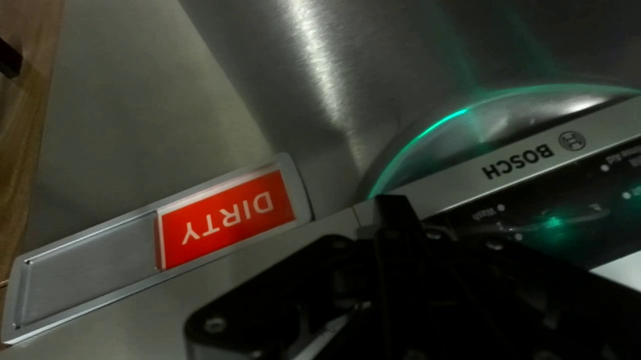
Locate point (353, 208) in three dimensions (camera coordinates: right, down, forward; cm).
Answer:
(1.5, 1.4, 18.4)

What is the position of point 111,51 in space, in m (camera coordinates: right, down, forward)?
(-0.188, -0.115, 0.326)

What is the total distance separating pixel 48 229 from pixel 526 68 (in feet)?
1.043

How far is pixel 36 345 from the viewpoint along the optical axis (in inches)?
7.42

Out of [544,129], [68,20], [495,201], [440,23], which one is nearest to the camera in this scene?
[495,201]

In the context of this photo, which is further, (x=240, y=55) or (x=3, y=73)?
(x=3, y=73)

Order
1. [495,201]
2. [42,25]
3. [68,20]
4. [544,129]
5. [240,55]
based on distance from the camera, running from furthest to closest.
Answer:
[42,25] → [68,20] → [240,55] → [544,129] → [495,201]

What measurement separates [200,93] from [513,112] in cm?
21.2

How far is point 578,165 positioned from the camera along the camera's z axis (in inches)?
6.84

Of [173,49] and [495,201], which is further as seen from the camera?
[173,49]

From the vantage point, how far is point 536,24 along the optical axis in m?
0.245

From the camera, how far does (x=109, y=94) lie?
29.4cm

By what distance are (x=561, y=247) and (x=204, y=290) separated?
0.545ft

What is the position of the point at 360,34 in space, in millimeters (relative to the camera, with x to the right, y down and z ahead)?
(27, -109, 273)

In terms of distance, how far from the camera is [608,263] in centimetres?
15.6

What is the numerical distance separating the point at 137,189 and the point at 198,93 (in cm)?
8.4

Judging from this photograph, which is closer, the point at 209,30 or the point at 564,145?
the point at 564,145

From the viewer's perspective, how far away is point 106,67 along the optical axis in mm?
314

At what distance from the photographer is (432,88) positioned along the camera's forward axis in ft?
0.769

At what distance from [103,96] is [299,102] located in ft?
0.547

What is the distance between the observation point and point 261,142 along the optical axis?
0.238 meters

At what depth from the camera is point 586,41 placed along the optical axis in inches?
9.05

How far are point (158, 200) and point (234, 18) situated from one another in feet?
0.583
